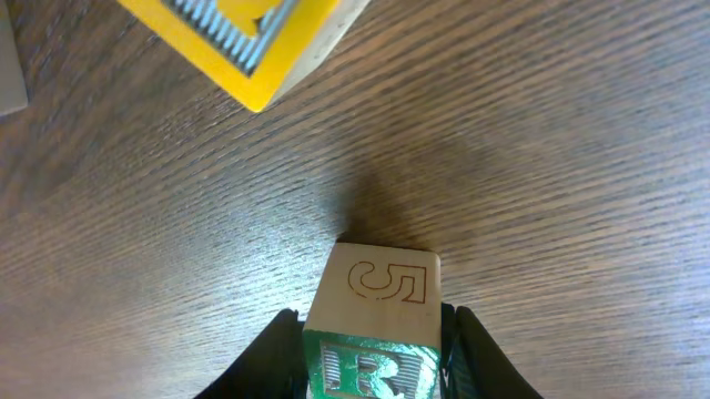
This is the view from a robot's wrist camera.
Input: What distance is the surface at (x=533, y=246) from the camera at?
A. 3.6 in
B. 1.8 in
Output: A.
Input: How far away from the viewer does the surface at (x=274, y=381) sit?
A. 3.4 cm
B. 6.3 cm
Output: B.
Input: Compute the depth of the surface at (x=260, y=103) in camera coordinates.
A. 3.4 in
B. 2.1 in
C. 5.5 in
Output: B.
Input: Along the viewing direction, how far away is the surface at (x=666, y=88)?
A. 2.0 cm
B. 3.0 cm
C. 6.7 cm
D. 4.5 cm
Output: C.
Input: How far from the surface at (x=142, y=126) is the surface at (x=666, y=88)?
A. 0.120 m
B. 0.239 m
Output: A.
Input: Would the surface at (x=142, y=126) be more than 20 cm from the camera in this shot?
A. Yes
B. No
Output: B.
